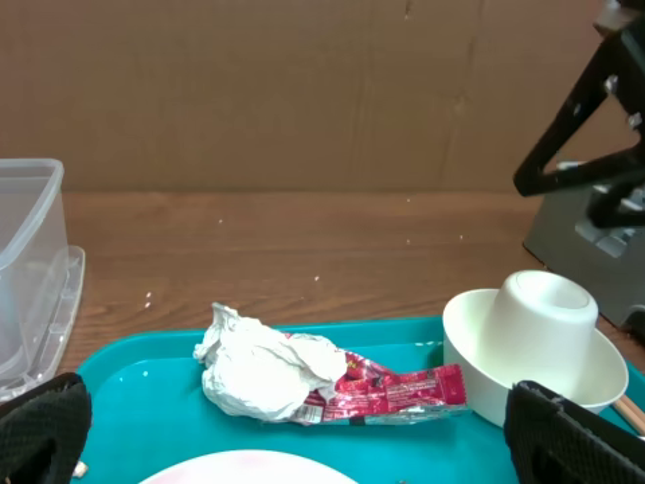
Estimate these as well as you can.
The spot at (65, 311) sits 0.347 metres from the camera.
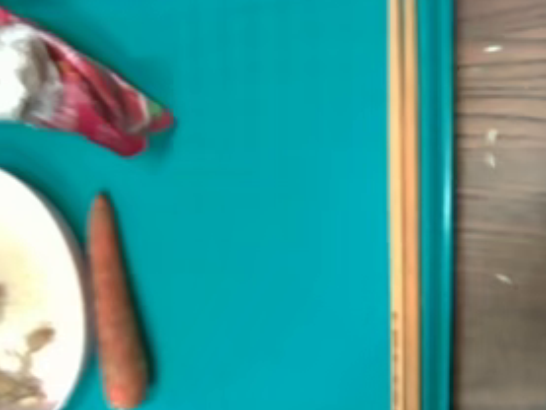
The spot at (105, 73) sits 0.370 metres from the camera.
